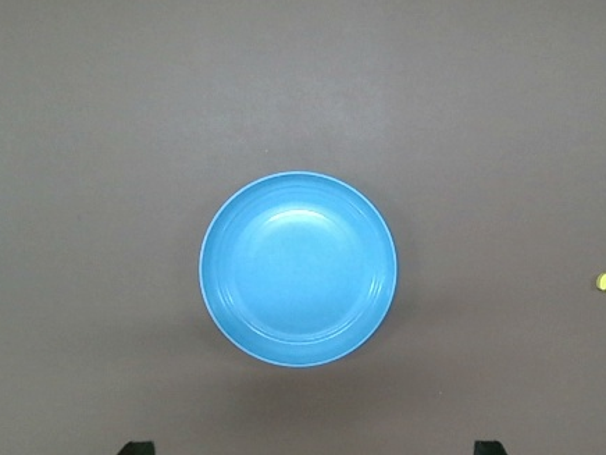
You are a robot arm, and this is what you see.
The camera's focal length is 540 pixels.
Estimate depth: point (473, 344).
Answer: 567mm.
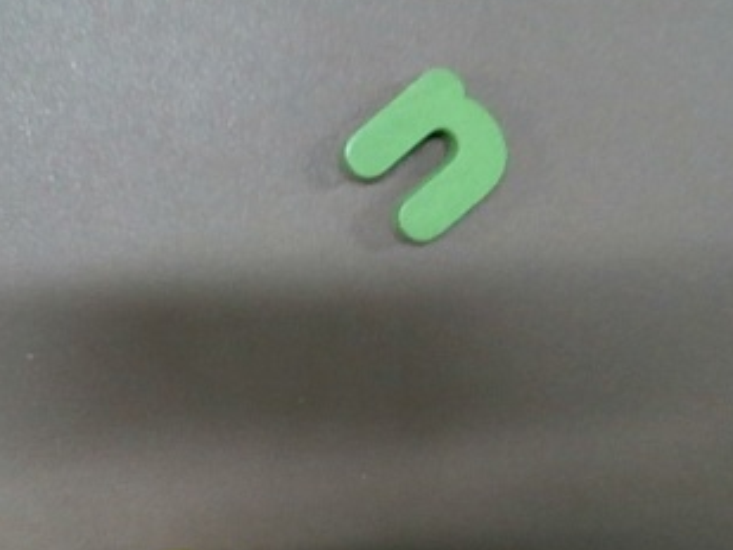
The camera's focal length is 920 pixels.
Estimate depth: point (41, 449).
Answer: 158mm.
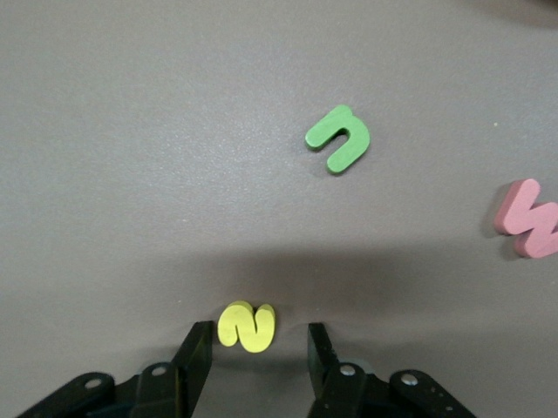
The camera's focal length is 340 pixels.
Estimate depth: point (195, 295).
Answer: 154mm.
